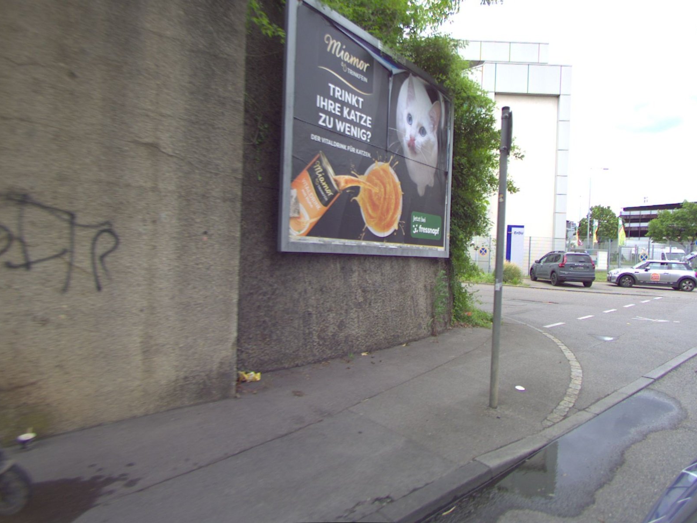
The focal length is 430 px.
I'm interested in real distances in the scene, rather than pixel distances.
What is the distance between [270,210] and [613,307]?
11.5 meters

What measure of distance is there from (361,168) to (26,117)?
11.9 ft

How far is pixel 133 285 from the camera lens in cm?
329

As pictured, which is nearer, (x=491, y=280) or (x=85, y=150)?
(x=85, y=150)

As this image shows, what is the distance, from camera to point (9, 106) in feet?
8.95

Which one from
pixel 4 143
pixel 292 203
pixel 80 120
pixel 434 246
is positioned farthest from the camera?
pixel 434 246

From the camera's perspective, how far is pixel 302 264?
5122mm

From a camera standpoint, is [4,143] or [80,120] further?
[80,120]

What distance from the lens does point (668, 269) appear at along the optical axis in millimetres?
21059

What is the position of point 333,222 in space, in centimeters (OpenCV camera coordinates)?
(-18, -46, 533)

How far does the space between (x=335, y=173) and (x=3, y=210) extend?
341 cm

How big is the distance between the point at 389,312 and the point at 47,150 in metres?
4.44

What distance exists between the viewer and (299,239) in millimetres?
4872

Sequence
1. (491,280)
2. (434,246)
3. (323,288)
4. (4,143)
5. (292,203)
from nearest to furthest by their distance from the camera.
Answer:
1. (4,143)
2. (292,203)
3. (323,288)
4. (434,246)
5. (491,280)

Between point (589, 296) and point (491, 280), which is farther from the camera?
point (491, 280)

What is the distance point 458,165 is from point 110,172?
254 inches

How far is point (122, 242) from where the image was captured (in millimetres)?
3215

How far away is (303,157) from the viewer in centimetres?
486

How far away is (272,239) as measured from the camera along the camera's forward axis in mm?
4844

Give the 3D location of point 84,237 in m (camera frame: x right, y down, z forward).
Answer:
(-1.86, -0.16, 3.05)

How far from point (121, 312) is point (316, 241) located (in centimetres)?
234

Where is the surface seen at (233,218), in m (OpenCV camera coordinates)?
(-1.02, -0.37, 3.84)

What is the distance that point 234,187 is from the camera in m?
4.57
